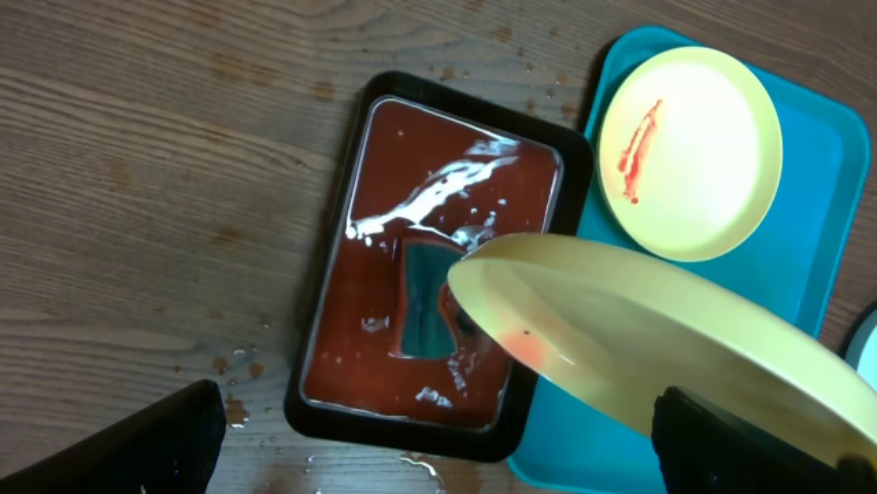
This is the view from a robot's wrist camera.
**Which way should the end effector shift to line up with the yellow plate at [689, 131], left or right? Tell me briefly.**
Looks like right.

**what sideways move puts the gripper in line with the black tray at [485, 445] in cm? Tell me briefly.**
Close to 3.9 cm to the right.

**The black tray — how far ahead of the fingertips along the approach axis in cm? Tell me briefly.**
19.4 cm ahead.

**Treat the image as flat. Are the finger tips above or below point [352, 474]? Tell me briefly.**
The finger tips appear above point [352, 474] in the image.

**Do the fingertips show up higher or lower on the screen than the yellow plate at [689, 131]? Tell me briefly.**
In the camera image, the fingertips appear lower than the yellow plate at [689, 131].

